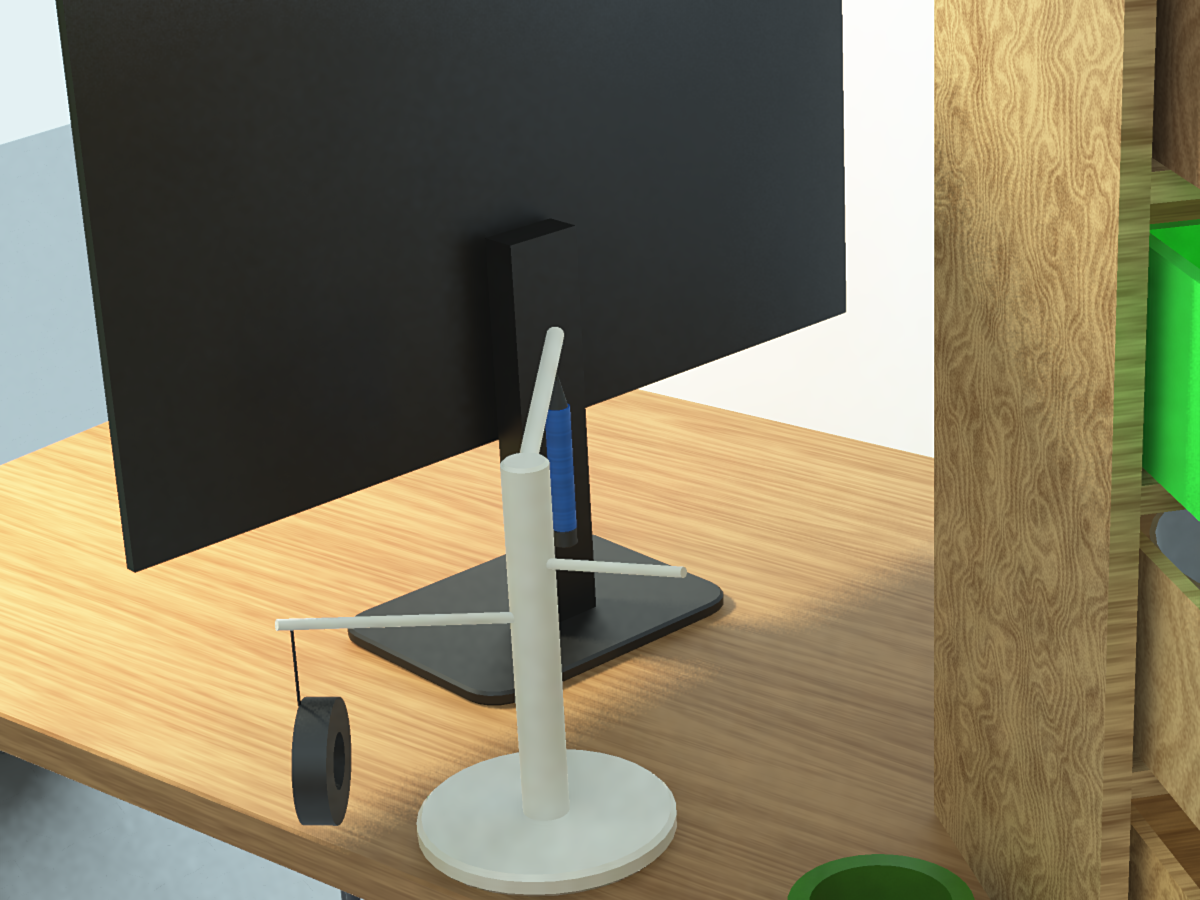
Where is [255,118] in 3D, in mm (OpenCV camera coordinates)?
(-200, -193, 1518)

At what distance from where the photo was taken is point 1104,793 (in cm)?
122.7

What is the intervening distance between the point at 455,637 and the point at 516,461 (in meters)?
0.334

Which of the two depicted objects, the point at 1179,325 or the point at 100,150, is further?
the point at 100,150

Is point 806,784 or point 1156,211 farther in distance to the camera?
point 806,784

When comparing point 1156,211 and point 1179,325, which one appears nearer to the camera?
point 1179,325

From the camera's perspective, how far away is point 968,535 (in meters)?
1.389

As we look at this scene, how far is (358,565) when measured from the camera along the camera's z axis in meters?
1.882

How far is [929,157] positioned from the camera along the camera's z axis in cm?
193.2

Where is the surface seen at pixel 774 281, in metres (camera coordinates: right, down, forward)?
(0.124, -0.120, 1.854)

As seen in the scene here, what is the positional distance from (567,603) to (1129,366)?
67.2cm

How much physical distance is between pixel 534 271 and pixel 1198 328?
0.628 meters

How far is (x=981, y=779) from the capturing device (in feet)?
4.650

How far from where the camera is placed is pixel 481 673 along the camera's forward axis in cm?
168.9

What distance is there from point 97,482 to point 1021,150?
102.5 cm

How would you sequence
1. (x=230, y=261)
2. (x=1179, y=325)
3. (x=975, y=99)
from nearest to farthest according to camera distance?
1. (x=1179, y=325)
2. (x=975, y=99)
3. (x=230, y=261)

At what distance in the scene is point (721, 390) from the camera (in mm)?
2133

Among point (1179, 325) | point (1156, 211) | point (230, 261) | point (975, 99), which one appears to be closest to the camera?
point (1179, 325)

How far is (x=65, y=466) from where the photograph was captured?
2088 millimetres

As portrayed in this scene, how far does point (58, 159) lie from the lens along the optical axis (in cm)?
607.3

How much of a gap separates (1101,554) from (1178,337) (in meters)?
0.115

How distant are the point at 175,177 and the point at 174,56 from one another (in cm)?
6.9

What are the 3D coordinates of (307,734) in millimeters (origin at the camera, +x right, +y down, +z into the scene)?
(-158, 153, 1407)
